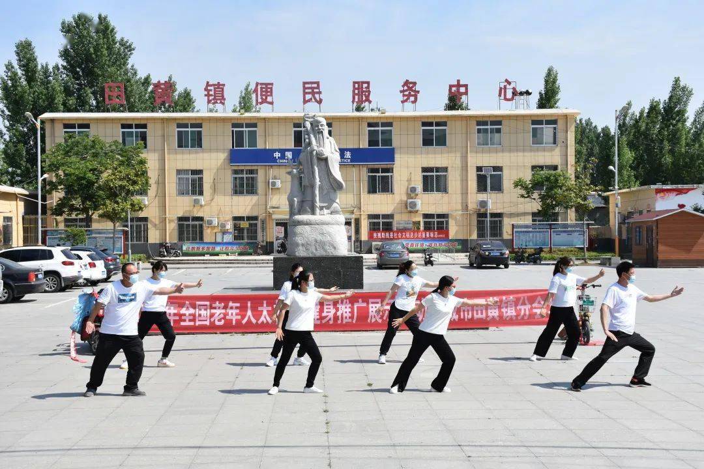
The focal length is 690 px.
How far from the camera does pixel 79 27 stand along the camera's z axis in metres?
49.3

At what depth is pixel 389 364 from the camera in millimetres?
9969

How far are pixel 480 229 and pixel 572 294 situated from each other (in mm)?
35361

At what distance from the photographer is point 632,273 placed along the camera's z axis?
805cm

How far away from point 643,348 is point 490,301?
75.3 inches

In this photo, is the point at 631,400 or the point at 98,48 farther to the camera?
the point at 98,48

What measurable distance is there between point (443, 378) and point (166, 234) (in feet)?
127

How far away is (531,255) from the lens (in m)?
37.4

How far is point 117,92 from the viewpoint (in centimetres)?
4497

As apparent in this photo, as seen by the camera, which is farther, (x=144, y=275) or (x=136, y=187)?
(x=136, y=187)

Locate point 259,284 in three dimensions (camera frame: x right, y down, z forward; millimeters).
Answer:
(-3000, 1643, 22359)

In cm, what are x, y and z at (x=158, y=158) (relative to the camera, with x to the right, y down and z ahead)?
(-1254, -493, 4459)

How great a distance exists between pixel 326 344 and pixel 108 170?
2995cm

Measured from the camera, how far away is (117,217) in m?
37.6

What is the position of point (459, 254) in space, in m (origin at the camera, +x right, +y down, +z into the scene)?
(6.93, 1.28, 44.16)

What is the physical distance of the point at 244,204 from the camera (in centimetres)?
4500

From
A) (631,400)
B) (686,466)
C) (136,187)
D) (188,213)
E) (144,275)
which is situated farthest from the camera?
(188,213)

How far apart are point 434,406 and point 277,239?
37.8 metres

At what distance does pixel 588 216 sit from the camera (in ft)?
207

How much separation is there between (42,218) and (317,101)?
1898cm

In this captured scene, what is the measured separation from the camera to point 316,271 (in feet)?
55.2

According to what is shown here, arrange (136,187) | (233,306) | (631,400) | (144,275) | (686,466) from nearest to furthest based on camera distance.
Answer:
(686,466), (631,400), (233,306), (144,275), (136,187)

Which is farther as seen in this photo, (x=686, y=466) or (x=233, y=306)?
(x=233, y=306)
